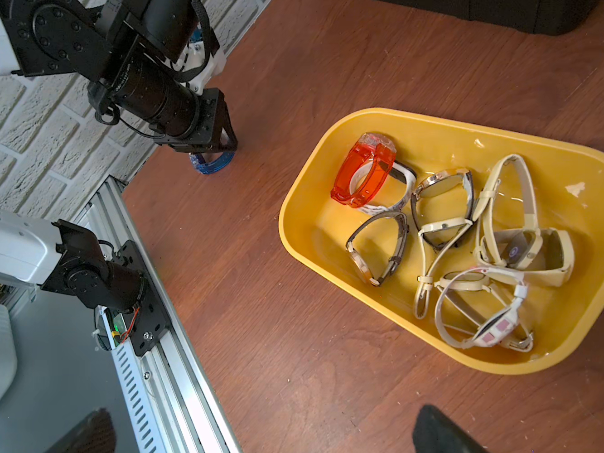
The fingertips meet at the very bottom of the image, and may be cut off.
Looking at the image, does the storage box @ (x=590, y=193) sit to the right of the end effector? Yes
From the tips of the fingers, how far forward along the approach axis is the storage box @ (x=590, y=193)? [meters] Something like 0.155 m.
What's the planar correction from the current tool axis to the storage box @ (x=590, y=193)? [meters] Go 0.232 m to the right and 0.025 m up.
